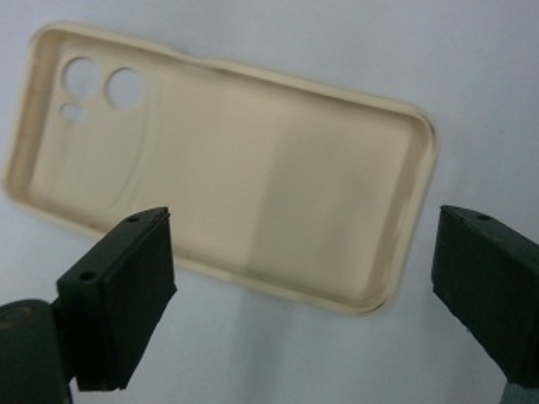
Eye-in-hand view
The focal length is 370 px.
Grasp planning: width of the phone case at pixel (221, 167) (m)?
About 0.086 m.

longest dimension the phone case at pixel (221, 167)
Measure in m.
About 0.175 m.

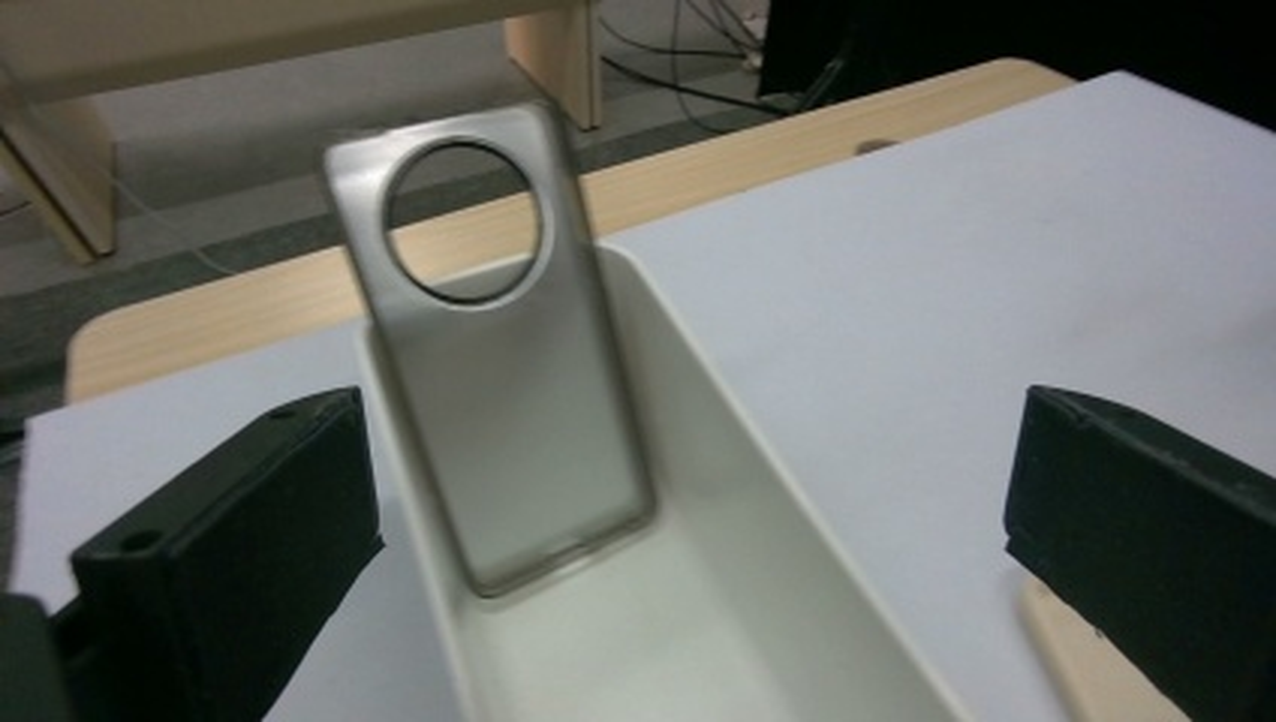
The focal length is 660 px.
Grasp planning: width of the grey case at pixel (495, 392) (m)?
About 0.074 m.

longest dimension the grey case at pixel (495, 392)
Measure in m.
About 0.162 m.

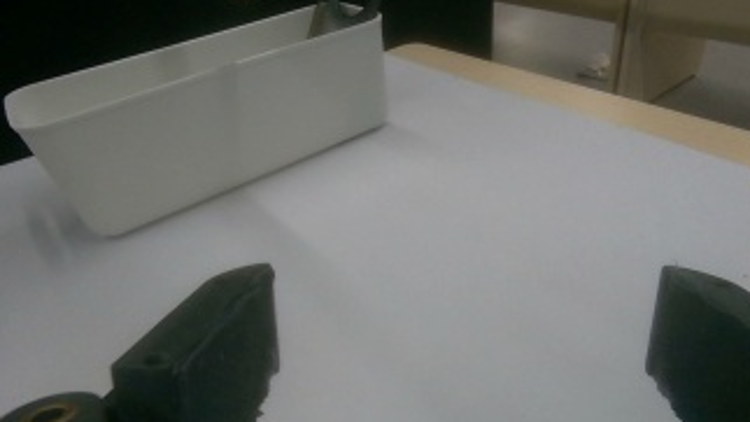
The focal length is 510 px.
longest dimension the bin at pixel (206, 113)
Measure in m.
About 0.259 m.

